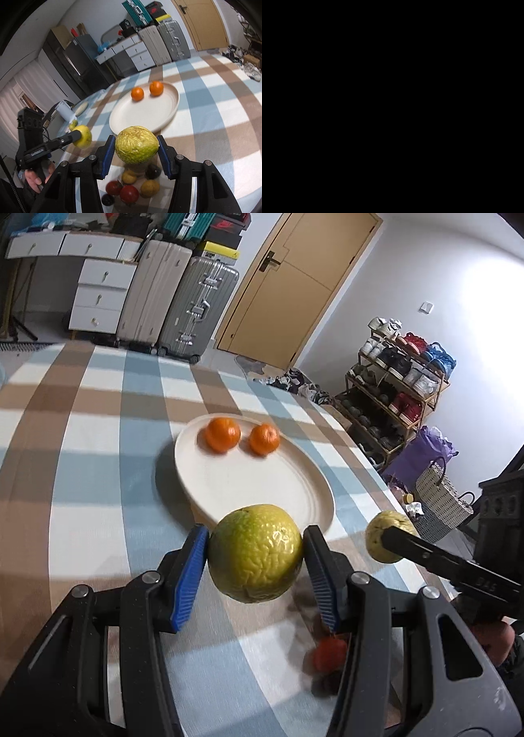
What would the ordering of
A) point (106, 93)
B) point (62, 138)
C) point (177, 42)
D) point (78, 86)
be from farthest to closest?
point (78, 86) > point (177, 42) > point (106, 93) > point (62, 138)

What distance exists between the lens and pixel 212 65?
0.839ft

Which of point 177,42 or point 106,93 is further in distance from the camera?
point 177,42

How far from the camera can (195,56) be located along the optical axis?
1.401 meters

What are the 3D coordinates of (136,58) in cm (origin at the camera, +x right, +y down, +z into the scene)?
(0.8, -94.9, 156.5)

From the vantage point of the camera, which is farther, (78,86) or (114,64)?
(78,86)

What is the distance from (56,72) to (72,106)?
160.2 centimetres

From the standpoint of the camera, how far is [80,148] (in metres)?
0.178

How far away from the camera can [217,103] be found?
0.165 m

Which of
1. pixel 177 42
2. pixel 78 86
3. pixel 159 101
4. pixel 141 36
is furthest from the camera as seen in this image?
pixel 78 86

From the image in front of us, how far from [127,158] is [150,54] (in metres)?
1.725

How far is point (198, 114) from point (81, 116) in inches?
34.25

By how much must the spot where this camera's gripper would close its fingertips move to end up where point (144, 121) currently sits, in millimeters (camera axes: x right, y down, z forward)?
(21, -17, 111)

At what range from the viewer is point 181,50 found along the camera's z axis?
1.235 metres

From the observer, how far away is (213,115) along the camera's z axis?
15.4 cm

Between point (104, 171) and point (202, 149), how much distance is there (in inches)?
5.81

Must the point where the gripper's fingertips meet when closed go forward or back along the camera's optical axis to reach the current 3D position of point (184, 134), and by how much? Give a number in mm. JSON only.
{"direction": "forward", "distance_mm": 38}

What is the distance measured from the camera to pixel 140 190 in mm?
130

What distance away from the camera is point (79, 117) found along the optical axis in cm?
80.1

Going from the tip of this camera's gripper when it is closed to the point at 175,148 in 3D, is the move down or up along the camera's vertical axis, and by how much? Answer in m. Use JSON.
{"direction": "down", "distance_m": 0.025}

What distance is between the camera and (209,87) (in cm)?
20.6

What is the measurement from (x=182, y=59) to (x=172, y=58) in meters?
0.166

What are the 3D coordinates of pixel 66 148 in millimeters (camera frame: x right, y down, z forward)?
(-307, 158, 352)

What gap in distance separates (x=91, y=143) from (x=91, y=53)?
6.833 ft

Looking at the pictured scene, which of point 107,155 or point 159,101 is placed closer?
point 107,155

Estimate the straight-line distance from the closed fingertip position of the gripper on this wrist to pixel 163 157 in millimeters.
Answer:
56

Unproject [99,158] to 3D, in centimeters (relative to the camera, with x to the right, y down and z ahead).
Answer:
(-2.9, 3.6, 7.1)
